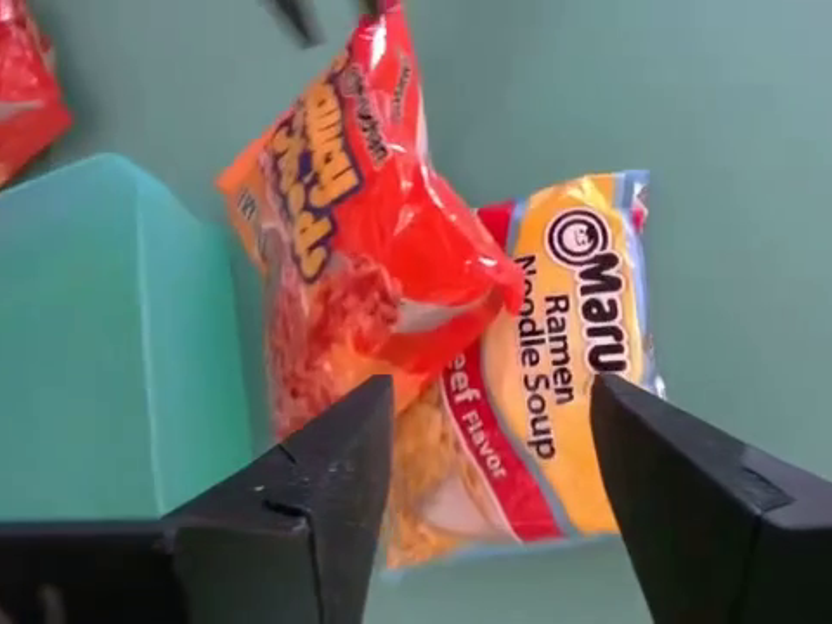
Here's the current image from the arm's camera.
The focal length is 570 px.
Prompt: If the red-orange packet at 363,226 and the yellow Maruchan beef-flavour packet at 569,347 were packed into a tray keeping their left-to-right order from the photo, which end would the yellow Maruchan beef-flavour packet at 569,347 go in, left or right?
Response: Right

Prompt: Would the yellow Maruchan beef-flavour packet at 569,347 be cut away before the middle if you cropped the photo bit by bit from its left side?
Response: No

